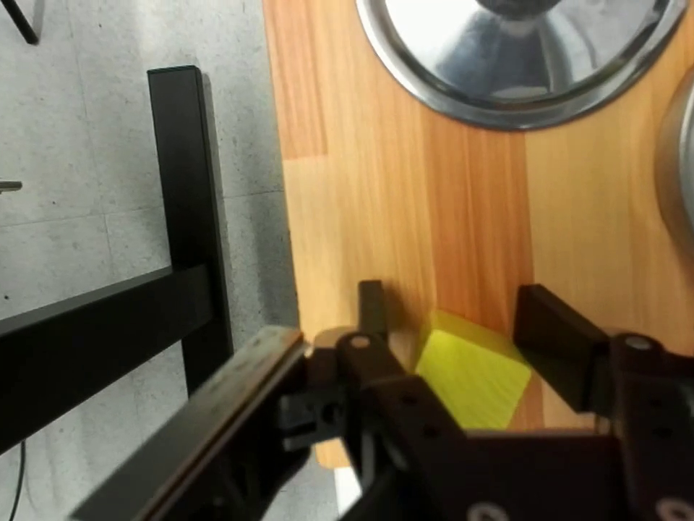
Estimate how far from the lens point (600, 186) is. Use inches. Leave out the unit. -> 6.7
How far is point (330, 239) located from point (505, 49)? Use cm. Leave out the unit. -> 8.2
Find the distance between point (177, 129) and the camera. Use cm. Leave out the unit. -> 72.6
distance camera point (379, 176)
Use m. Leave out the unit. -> 0.179
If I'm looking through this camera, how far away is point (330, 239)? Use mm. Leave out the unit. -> 183
